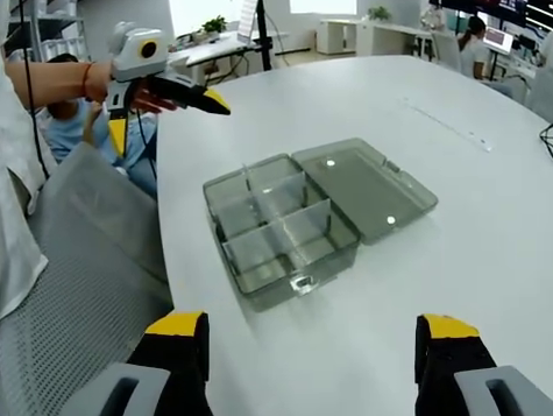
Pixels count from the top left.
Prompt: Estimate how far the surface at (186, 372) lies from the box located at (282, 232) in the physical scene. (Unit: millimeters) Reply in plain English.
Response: Looks like 164 mm.

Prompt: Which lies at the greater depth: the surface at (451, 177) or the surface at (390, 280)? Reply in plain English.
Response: Probably the surface at (451, 177).

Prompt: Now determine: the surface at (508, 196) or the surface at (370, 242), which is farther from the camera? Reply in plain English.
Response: The surface at (508, 196) is the more distant one.

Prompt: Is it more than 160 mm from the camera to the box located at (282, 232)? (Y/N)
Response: Y

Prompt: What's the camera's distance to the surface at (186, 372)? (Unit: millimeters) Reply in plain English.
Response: Approximately 91 mm.

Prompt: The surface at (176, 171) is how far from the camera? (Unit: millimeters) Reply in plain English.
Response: The depth is 409 mm.

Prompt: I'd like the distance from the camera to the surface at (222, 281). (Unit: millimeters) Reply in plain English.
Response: Roughly 248 mm from the viewpoint.

